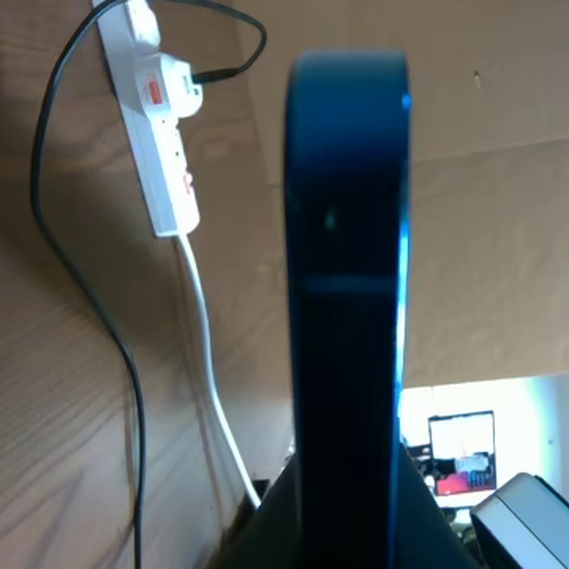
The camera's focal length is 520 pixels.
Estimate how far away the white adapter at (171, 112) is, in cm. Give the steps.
Real size ≈ 6.3 cm
Endpoints: (126, 126), (199, 105)
Apparent size = sqrt((199 - 126)^2 + (126 - 105)^2) = 76 px
Depth = focal length * real size / apparent size = 520 * 6.3 / 76 = 43.1 cm
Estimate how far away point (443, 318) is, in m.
0.909
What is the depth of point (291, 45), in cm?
81.6
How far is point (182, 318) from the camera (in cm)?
49.7
